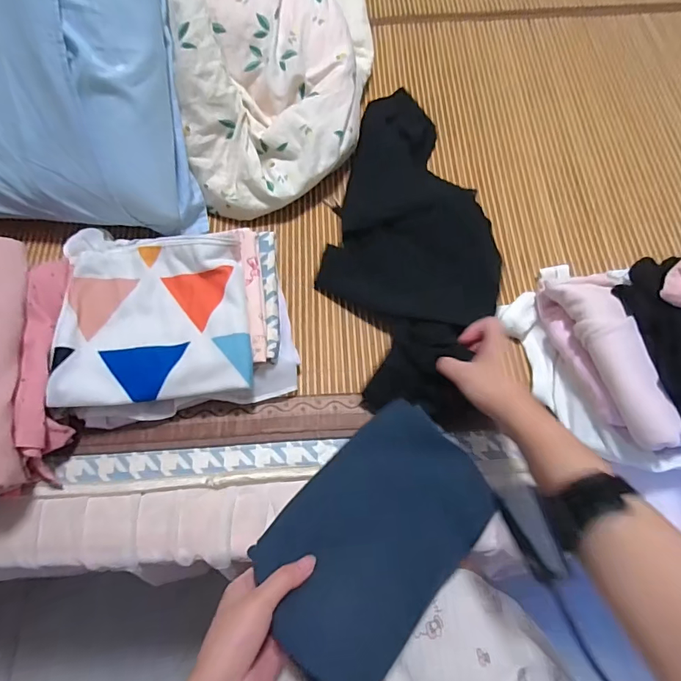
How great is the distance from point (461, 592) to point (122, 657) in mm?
791

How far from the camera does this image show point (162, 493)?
0.491m

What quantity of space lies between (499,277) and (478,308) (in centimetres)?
6.5

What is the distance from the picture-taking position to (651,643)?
28.6cm

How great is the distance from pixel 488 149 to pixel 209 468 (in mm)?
641

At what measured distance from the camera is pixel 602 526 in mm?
326

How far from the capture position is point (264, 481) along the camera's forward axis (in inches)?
19.27

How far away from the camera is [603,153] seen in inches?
28.30

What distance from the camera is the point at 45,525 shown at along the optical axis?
0.481 m

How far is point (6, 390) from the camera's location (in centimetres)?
45.7

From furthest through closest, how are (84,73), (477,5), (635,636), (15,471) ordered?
(477,5) → (84,73) → (15,471) → (635,636)

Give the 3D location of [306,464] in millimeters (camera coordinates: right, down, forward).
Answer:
(-38, 139, 498)

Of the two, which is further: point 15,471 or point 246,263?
point 246,263

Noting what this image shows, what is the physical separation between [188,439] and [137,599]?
612 millimetres

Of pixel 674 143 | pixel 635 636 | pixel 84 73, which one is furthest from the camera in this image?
pixel 674 143

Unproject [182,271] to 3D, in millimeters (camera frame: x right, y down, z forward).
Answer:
(-190, -83, 532)

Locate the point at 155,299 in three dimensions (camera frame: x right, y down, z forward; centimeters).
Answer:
(-21.9, -4.9, 52.2)

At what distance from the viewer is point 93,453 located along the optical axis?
50.6cm

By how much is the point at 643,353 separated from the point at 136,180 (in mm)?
616

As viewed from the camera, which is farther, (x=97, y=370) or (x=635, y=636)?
(x=97, y=370)

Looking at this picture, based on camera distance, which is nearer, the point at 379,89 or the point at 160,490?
the point at 160,490

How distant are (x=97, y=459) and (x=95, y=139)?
1.224 feet

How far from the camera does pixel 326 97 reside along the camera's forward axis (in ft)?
2.025
